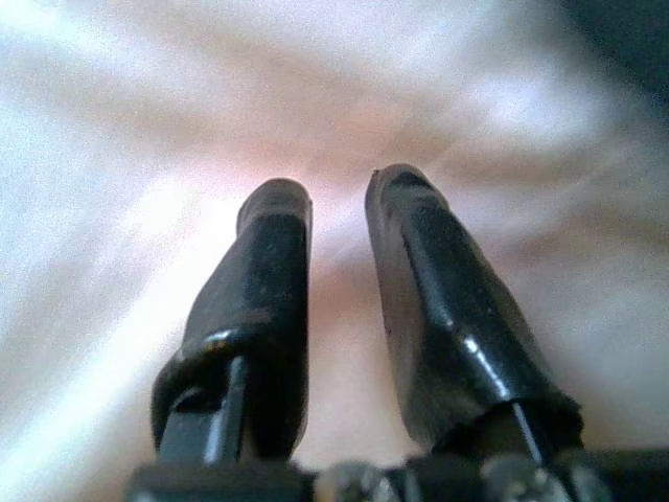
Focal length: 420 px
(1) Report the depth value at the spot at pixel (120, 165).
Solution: 13.0 cm
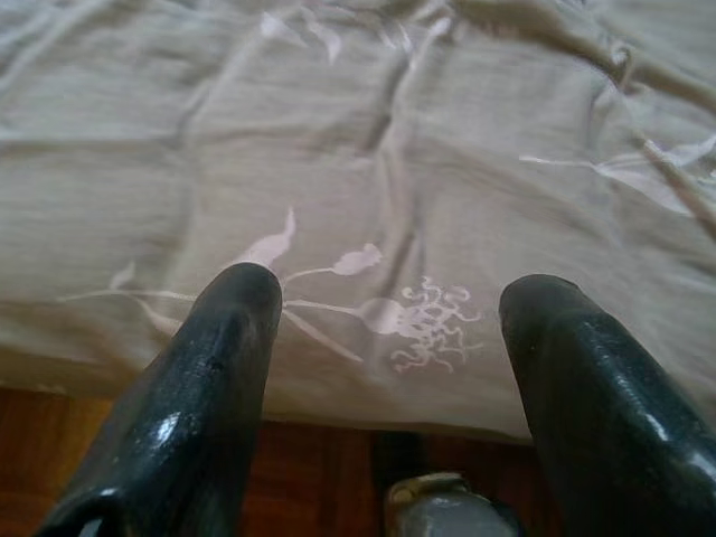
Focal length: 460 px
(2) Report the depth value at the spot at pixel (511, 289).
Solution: 10.4 cm
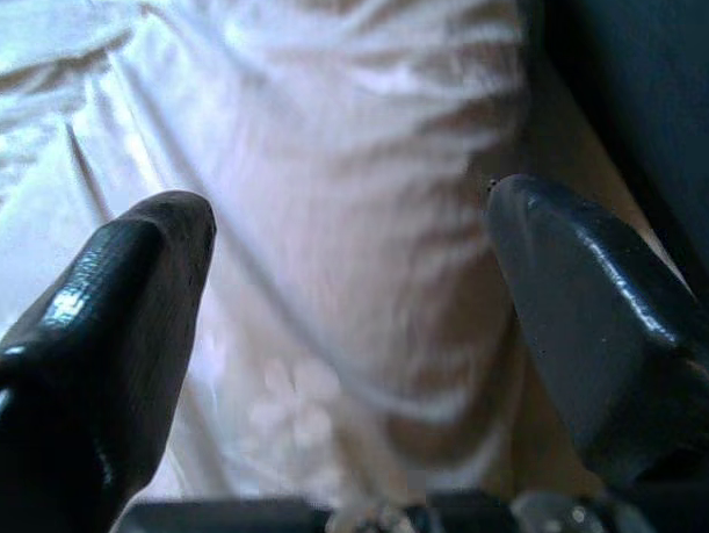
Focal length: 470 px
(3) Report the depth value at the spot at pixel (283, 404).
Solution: 19.7 cm
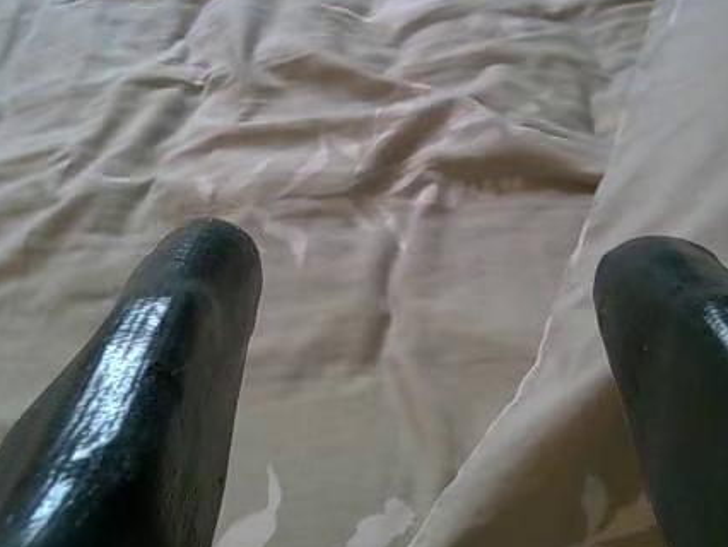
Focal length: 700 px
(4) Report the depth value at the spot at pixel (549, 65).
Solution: 46.9 cm
